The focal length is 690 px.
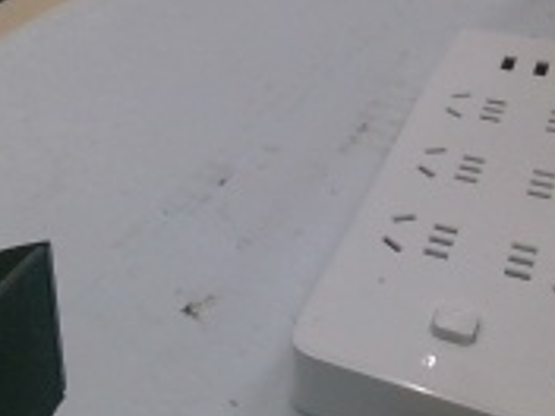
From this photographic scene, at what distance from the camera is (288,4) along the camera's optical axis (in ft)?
1.451

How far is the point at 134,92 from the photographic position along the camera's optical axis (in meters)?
0.366

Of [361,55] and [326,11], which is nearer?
[361,55]

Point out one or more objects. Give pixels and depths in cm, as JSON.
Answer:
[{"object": "power strip", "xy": [487, 225], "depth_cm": 23.0}]

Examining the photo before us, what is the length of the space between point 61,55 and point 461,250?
0.280m

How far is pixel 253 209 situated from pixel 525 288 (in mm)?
119

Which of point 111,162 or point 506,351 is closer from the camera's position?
point 506,351

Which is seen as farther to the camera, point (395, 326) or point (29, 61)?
point (29, 61)

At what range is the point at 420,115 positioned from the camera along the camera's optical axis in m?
0.283

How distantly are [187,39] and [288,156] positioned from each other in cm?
13.5

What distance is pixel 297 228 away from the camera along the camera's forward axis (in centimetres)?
27.8

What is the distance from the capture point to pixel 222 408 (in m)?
0.212

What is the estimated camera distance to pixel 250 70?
14.90 inches

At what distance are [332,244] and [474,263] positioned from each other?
2.63 inches

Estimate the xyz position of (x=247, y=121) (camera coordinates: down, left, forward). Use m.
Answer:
(-0.042, 0.015, 0.340)

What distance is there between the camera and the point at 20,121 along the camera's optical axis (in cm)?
35.1

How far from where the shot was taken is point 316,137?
0.328m

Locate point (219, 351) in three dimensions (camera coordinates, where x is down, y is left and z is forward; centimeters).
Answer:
(4.9, 2.0, 23.0)
